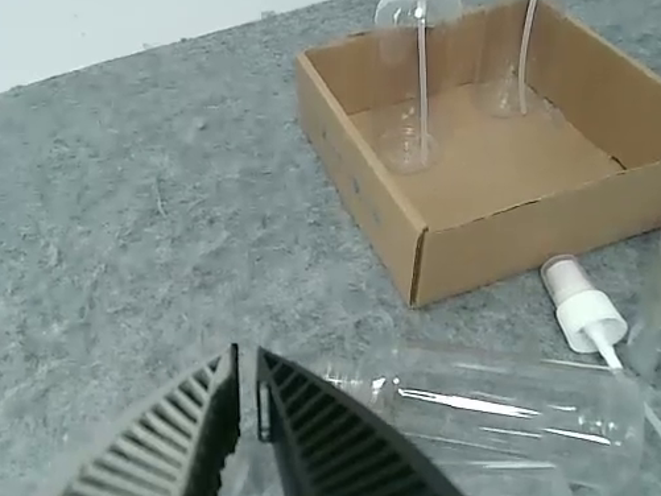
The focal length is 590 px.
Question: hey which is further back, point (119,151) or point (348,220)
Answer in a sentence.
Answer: From the camera's viewpoint, the farther of point (119,151) and point (348,220) is point (119,151).

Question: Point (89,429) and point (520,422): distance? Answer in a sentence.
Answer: Point (89,429) and point (520,422) are 21.7cm apart.

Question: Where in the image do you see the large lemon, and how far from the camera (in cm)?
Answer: The camera can't see the large lemon from here.

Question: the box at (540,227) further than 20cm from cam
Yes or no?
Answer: Yes.

